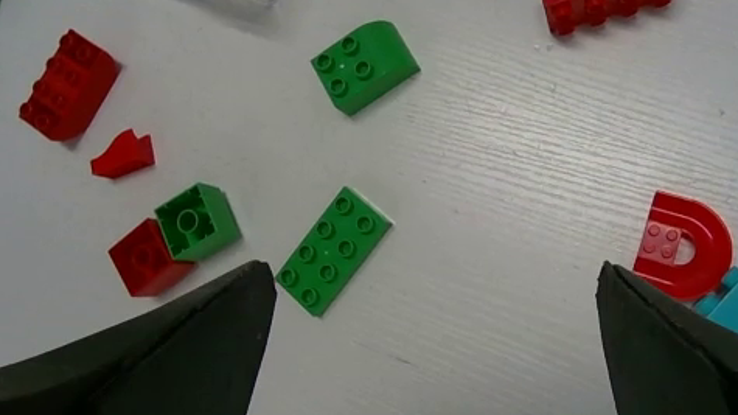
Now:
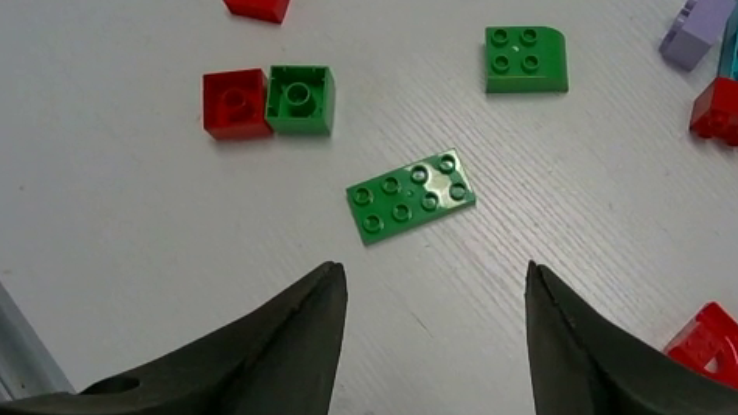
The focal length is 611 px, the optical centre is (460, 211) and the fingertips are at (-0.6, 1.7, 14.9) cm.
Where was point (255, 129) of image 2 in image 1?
[175, 271]
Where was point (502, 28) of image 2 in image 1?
[323, 53]
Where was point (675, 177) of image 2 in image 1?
[563, 86]
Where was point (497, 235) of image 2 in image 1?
[427, 244]
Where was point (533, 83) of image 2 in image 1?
[381, 84]
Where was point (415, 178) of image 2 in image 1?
[324, 236]
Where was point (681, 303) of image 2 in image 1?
[629, 208]
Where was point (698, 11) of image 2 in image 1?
out of view
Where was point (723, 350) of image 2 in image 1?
[688, 233]
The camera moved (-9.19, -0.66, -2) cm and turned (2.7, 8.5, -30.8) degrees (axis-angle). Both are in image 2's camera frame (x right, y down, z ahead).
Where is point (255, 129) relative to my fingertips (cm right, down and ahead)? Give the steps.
Match in image 1: (175, 271)
Lens distortion: small
Corrected for the turn = (175, 271) rotated by (-2.7, -8.5, 30.8) degrees = (62, 112)
Parallax in x = 62 - 255 = -193 px
Pixels from centre = 62 - 460 = -398 px
Depth = (focal length · move right - pixels from centre · move ahead) / parallax = (611 · (-9.19) - (-398) · (-2)) / (-193) = (-5615.09 - 796) / (-193) = -6411.09 / (-193) = 33.2 cm
Right of the camera = (x - centre x) · depth / focal length = (255 - 460) · 33.2 / 611 = -11.1 cm
Down from the camera = (y - centre y) · depth / focal length = (129 - 211) · 33.2 / 611 = -4.5 cm
From the fingertips = (right, down, depth) - fingertips = (-11.1, -4.5, 33.2) - (-0.6, 1.7, 14.9) = (-10.5, -6.2, 18.3) cm
Between the fingers? no
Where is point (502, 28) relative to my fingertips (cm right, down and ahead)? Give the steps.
Match in image 1: (323, 53)
Lens distortion: small
Corrected for the turn = (323, 53) rotated by (-2.7, -8.5, 30.8) degrees = (328, 5)
Parallax in x = 328 - 502 = -174 px
Pixels from centre = 328 - 460 = -132 px
Depth = (focal length · move right - pixels from centre · move ahead) / parallax = (611 · (-9.19) - (-132) · (-2)) / (-174) = (-5615.09 - 264) / (-174) = -5879.09 / (-174) = 33.8 cm
Right of the camera = (x - centre x) · depth / focal length = (502 - 460) · 33.8 / 611 = 2.3 cm
Down from the camera = (y - centre y) · depth / focal length = (28 - 211) · 33.8 / 611 = -10.1 cm
From the fingertips = (right, down, depth) - fingertips = (2.3, -10.1, 33.8) - (-0.6, 1.7, 14.9) = (2.9, -11.8, 18.9) cm
Between the fingers? no
